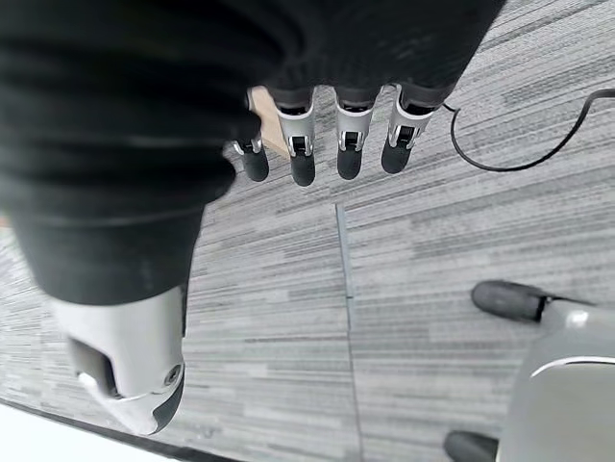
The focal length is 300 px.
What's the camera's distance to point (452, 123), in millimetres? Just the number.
582
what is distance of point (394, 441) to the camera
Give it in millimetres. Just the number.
622
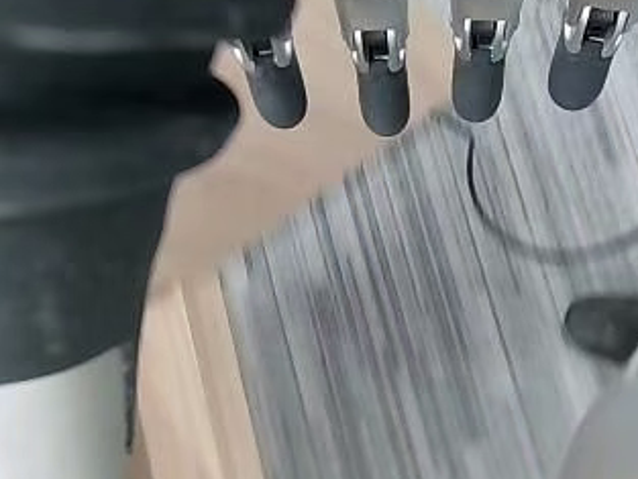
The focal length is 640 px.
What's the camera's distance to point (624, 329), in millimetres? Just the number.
573
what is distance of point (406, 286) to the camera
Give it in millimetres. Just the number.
690
